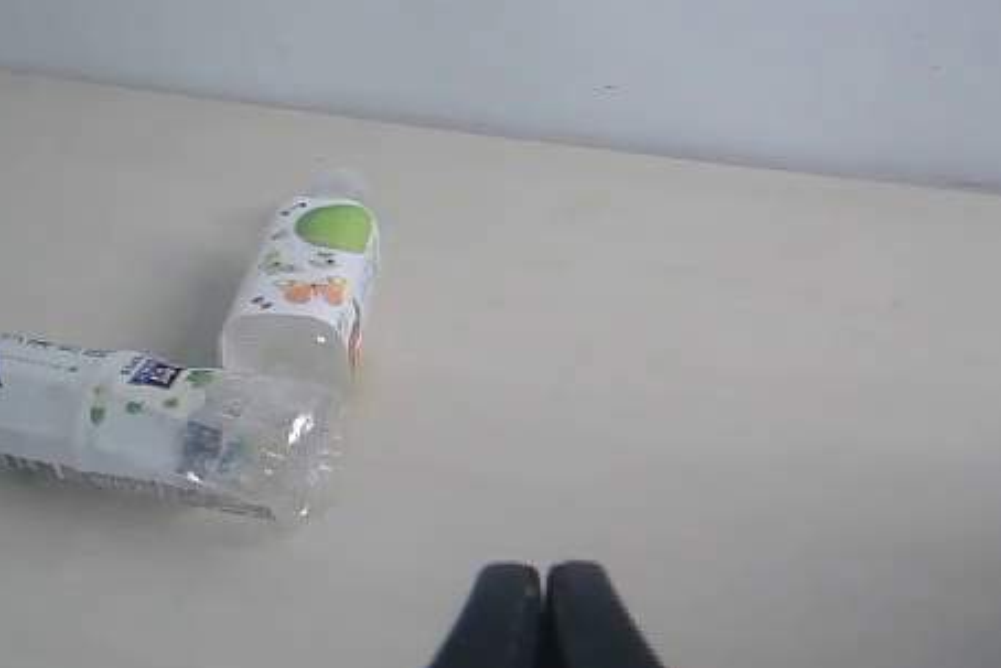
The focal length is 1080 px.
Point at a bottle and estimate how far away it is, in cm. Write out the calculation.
Position in the image: (131, 422)
Edge pixels: (110, 487), (135, 351)
Size in pixels = sqrt((135 - 110)**2 + (487 - 351)**2) = 138 px
Actual size ~ 6.2 cm
Distance = focal length * actual size / size in pixels = 1080 * 6.2 / 138 = 48.5 cm
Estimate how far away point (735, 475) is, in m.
0.53
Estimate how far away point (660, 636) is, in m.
0.46
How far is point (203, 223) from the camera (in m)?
0.70
